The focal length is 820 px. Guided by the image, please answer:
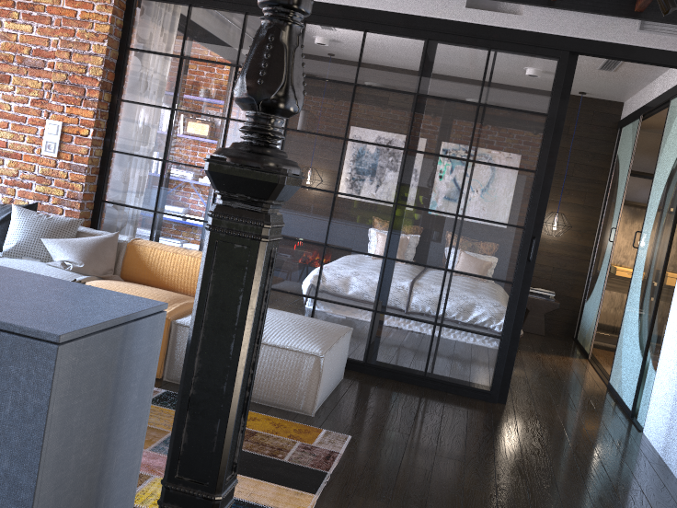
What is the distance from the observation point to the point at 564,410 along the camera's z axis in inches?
225

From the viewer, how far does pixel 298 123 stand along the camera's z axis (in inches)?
223

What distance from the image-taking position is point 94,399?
1.92 meters

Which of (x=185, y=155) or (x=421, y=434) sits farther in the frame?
(x=185, y=155)

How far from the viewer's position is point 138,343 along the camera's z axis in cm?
212

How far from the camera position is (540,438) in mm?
4866

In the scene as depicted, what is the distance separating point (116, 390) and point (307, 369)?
2.39 metres

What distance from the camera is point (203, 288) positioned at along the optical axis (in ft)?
6.32

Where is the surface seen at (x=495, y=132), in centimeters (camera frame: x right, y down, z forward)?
(104, -80, 544)

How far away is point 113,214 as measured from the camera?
593 centimetres

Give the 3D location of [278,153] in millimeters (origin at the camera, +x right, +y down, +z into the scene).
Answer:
(-143, -238, 1918)

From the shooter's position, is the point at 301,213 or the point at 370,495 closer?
the point at 370,495

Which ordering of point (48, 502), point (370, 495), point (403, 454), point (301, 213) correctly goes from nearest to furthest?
point (48, 502) < point (370, 495) < point (403, 454) < point (301, 213)

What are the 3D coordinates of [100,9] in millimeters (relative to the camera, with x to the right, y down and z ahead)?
(-1671, -1716, 5650)

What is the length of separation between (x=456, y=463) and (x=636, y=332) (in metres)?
2.76

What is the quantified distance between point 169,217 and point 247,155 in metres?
4.12

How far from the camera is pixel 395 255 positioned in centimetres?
560

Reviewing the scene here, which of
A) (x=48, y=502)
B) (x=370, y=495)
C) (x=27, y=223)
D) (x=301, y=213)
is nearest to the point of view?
(x=48, y=502)

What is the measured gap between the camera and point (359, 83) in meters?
5.58

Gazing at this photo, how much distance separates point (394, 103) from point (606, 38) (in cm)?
141

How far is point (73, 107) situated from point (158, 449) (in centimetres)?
315

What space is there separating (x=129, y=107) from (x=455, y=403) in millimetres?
3103

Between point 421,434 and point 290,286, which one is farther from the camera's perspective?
point 290,286
